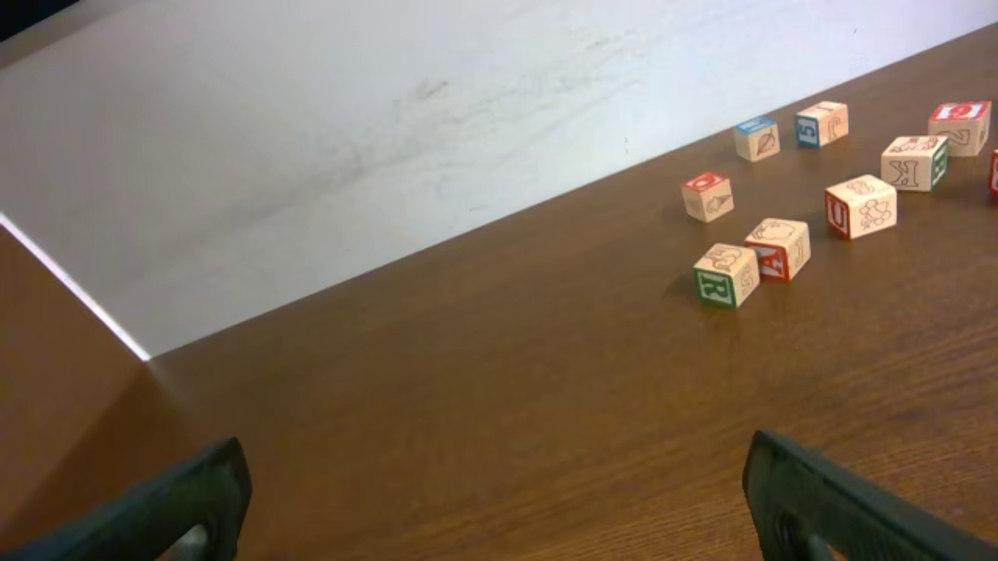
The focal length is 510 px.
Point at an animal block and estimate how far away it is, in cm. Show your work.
Location: (961, 119)
Edge pixels: (959, 103), (959, 156)
Apparent span = 156 − 103 = 53 px
Real span ≈ 4.0 cm
Distance = focal length × real span ÷ apparent span = 510 × 4.0 ÷ 53 = 38.5 cm
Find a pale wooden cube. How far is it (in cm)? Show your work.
Location: (777, 240)
Edge pixels: (745, 245), (809, 253)
Apparent span = √((809 − 745)² + (253 − 245)²) = 64 px
Real span ≈ 4.3 cm
Distance = focal length × real span ÷ apparent span = 510 × 4.3 ÷ 64 = 34.3 cm
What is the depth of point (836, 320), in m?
0.306
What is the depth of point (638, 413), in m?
0.306
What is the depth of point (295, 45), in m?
0.513
